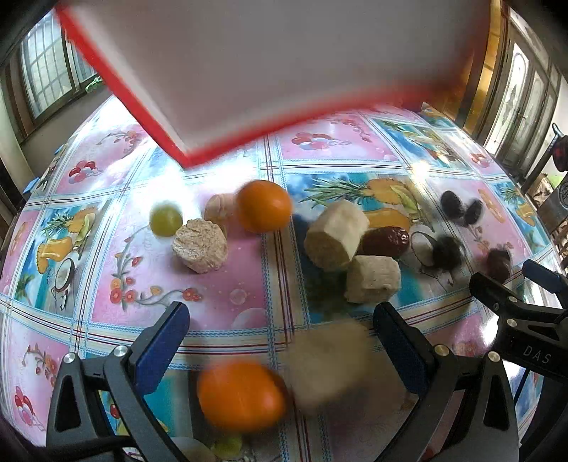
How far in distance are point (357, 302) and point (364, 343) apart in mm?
23

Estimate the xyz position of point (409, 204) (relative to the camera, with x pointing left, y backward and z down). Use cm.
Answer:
(-11.0, -16.5, -3.1)

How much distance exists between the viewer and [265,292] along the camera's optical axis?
0.396 feet

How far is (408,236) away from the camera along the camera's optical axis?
126 mm

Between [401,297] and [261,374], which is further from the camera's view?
[401,297]

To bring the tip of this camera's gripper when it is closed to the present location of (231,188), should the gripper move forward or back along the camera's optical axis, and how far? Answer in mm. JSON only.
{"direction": "forward", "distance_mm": 41}

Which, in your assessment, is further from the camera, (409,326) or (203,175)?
(203,175)

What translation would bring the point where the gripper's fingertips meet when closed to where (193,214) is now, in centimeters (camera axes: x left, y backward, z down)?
(6.6, -2.4, -5.4)

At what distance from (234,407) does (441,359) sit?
3.19 inches

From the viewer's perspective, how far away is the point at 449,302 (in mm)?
112

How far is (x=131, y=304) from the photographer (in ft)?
0.367

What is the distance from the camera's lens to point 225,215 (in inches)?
6.08

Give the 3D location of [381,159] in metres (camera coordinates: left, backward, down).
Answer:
(-0.106, -0.203, -0.085)

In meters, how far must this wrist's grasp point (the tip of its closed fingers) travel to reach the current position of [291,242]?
0.035

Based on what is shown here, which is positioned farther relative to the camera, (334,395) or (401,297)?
(401,297)

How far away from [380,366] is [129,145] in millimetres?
350

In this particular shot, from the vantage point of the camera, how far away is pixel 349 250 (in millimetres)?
109

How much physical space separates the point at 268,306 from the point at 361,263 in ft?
0.181

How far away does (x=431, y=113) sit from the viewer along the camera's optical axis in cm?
33.8

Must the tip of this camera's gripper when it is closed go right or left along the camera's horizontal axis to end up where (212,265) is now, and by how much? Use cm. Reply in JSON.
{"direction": "left", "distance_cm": 4.0}

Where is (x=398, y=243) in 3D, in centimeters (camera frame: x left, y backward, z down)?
(-7.3, -12.4, 0.2)

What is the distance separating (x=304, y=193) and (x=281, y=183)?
0.84 inches

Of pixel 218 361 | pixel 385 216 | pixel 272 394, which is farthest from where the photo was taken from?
pixel 385 216

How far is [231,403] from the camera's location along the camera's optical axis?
0.067 meters

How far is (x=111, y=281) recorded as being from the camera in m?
0.120

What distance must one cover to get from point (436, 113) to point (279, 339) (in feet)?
1.761

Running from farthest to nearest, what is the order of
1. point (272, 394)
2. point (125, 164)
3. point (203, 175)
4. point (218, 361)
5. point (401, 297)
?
1. point (125, 164)
2. point (203, 175)
3. point (401, 297)
4. point (218, 361)
5. point (272, 394)
